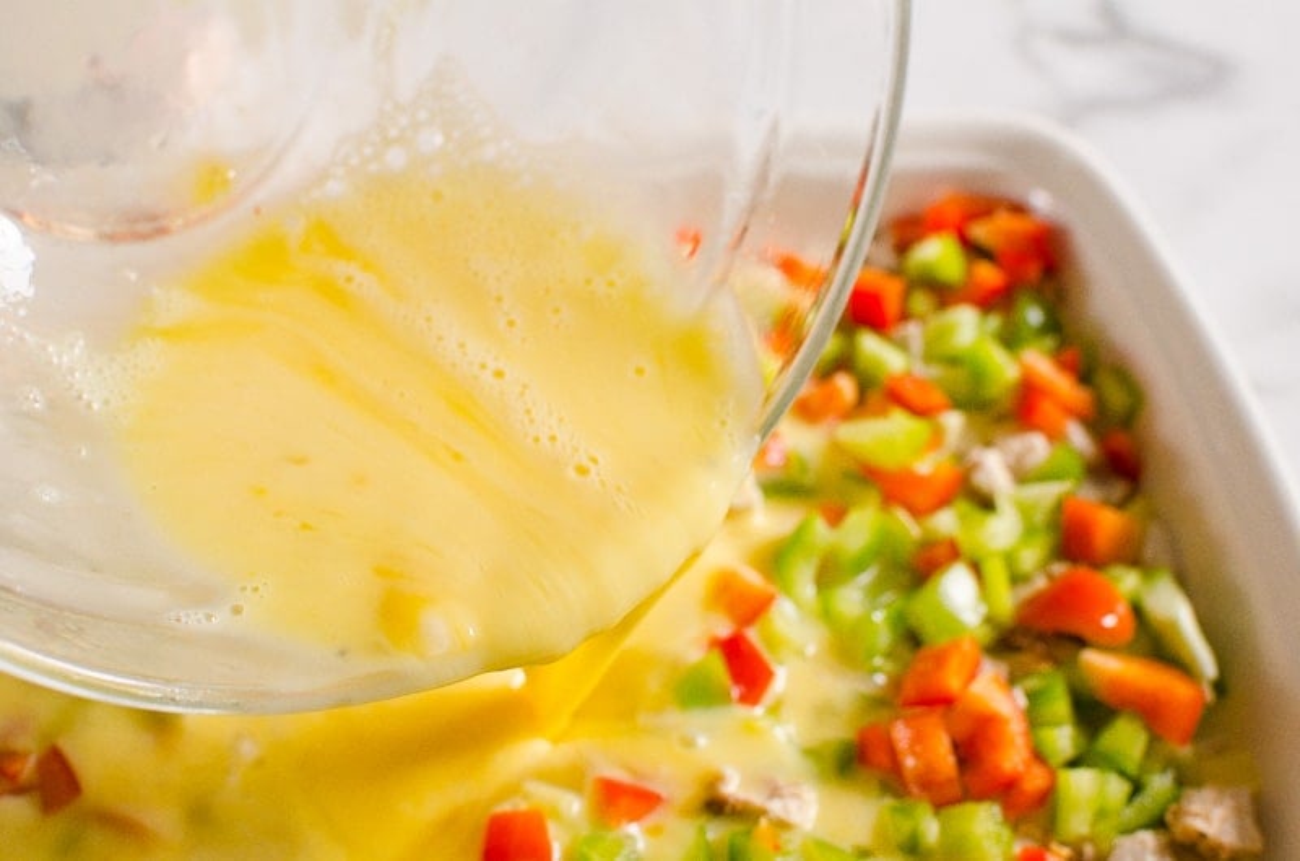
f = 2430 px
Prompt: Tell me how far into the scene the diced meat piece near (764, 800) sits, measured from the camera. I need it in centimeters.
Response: 35.7 cm.

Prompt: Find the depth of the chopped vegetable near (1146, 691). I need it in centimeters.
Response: 36.9 cm.

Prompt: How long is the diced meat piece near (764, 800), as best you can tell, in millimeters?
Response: 16 mm.

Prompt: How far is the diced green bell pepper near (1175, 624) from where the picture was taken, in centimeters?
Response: 37.3 cm.

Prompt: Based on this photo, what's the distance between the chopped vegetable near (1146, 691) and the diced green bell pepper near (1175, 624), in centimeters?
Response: 1.2 cm.

